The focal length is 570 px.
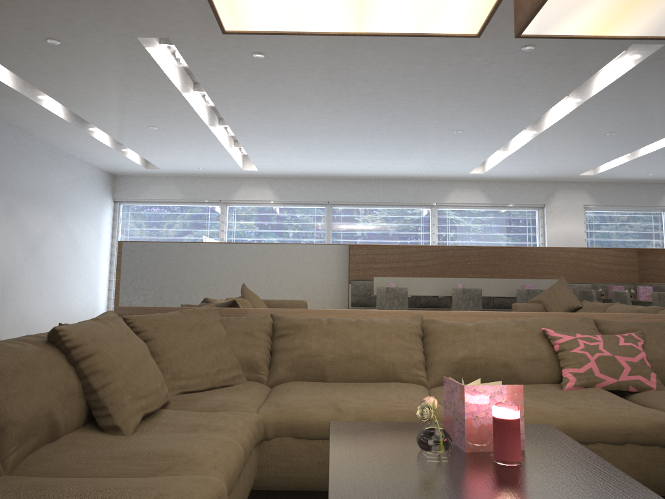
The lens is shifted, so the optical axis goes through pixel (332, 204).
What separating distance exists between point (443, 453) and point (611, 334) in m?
1.54

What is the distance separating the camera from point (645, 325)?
2.56m

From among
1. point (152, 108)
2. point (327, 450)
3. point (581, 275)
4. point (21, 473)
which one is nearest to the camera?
point (21, 473)

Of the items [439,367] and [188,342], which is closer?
[188,342]

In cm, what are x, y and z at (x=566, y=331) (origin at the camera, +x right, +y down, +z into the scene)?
(103, 56, 252)

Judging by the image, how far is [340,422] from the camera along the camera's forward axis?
1.69 metres

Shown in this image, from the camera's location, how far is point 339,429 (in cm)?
161

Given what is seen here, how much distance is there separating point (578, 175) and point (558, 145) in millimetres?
2189

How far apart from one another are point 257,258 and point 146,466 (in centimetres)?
156

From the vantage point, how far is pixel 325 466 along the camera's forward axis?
191 cm

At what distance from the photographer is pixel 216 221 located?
31.3 feet

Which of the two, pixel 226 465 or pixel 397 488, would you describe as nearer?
pixel 397 488

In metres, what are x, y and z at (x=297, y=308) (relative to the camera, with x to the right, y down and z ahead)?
(-0.17, 0.51, 2.82)

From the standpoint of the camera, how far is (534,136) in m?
6.63

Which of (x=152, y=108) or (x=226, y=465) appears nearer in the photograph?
(x=226, y=465)

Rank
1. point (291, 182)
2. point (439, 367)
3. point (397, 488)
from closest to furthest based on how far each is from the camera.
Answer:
point (397, 488) → point (439, 367) → point (291, 182)

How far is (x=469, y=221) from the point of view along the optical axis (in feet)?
31.3

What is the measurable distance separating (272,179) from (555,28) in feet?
23.9

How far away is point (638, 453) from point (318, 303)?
1.46 meters

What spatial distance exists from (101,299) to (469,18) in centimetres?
819

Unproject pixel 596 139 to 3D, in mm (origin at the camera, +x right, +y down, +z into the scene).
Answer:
(3074, -756, 6686)

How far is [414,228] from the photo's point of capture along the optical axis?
953cm

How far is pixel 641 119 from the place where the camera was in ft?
19.3
